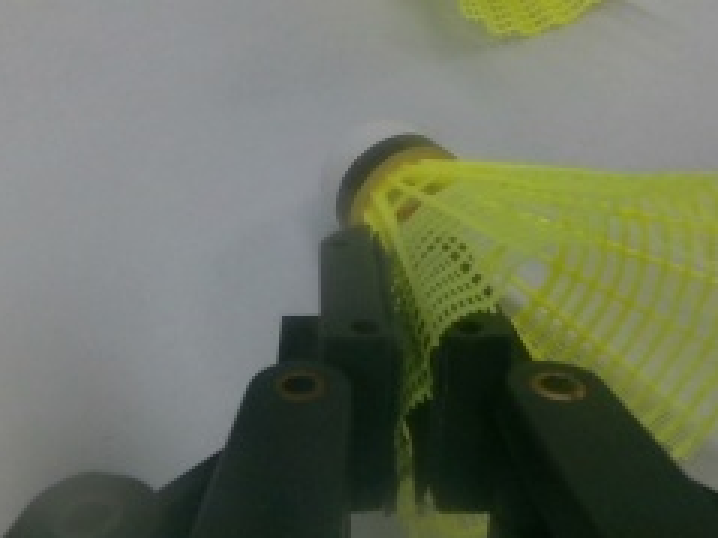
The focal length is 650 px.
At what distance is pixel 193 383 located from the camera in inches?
5.04

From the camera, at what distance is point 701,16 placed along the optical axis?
0.18 m

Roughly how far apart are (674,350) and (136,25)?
0.559ft

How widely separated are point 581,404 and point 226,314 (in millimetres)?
84

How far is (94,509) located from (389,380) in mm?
35

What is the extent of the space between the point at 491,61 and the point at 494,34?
1.1cm

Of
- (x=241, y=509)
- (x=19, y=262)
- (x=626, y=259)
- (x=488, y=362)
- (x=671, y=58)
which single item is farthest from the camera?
(x=671, y=58)

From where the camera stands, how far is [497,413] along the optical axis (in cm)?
7.5

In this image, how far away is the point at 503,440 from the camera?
0.08 meters

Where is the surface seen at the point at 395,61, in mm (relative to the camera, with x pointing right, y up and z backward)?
(10, 57, -178)

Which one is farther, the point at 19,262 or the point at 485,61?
the point at 485,61

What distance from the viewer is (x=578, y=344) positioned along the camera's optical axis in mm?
125

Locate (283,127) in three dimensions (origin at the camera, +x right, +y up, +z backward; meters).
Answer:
(-0.019, 0.036, -0.166)

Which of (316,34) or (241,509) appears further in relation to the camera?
(316,34)

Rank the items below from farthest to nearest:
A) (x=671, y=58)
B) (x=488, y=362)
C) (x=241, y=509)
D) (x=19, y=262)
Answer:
1. (x=671, y=58)
2. (x=19, y=262)
3. (x=488, y=362)
4. (x=241, y=509)

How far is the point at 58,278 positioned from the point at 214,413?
51 millimetres

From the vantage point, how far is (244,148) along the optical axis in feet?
0.53

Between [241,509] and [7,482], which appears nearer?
[241,509]

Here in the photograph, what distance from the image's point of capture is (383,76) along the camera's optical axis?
0.17m

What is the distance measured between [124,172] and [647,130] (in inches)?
5.06

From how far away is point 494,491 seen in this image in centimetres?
8.0

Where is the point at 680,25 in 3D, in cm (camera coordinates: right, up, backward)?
(8.8, 6.7, -18.0)

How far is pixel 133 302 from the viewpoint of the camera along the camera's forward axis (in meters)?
0.14
